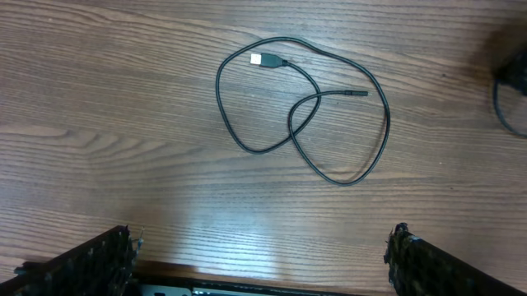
[INFO] range to the USB plug at (x=266, y=60) from gripper tips: 287mm
